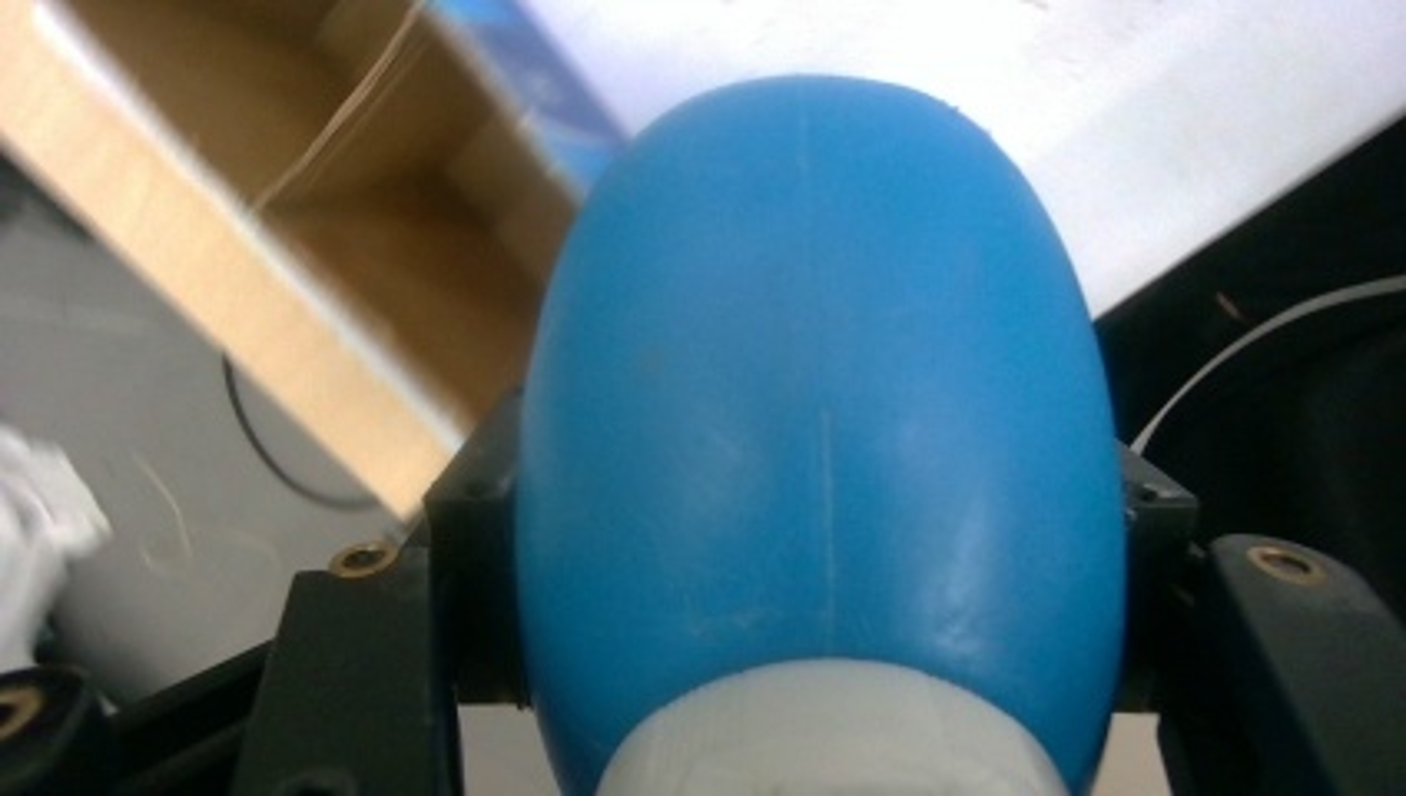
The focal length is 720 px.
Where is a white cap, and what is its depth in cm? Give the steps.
Location: (807, 728)
Opposite edges: (638, 728), (1022, 728)
Apparent size = 1022 - 638 = 384 px
Physical size ≈ 3.1 cm
Distance from the camera = focal length · physical size / apparent size = 720 · 3.1 / 384 = 5.8 cm
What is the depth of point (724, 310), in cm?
6.7
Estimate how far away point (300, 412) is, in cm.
48.6
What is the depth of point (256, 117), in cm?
28.2
